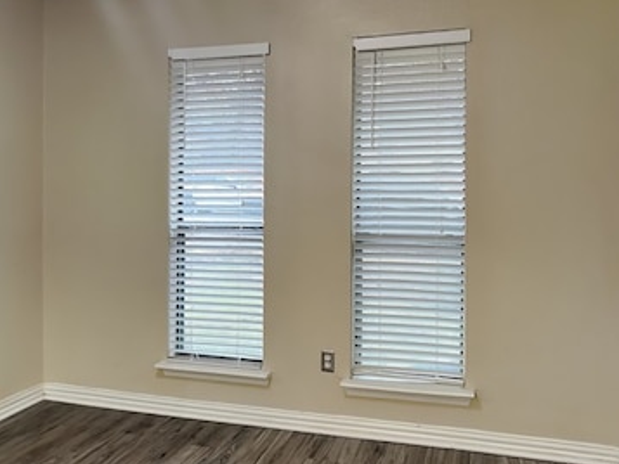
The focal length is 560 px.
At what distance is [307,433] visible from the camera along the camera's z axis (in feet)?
10.3

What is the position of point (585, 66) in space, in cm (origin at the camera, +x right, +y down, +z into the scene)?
(135, -81, 265)

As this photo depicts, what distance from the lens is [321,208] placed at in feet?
10.1

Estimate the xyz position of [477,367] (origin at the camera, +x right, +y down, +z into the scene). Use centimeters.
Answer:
(87, 70, 288)

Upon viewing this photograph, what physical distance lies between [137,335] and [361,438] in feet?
4.86

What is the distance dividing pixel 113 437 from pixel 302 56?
7.66ft

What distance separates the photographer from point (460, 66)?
284cm

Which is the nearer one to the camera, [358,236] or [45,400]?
[358,236]

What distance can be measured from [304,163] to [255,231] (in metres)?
0.48

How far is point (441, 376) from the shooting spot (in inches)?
116

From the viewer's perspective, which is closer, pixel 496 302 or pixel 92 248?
pixel 496 302

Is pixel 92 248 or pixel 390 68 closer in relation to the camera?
pixel 390 68

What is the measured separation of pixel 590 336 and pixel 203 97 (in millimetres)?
2461

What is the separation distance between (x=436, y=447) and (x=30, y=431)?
222 centimetres

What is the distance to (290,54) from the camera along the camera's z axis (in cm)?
310

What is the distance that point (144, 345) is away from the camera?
3.46 meters

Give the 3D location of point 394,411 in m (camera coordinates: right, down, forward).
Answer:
(0.46, 0.96, 3.01)

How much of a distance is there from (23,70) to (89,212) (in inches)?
36.9

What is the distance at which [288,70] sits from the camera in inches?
122

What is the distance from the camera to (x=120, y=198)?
3.46 metres

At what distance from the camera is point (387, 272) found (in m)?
3.02
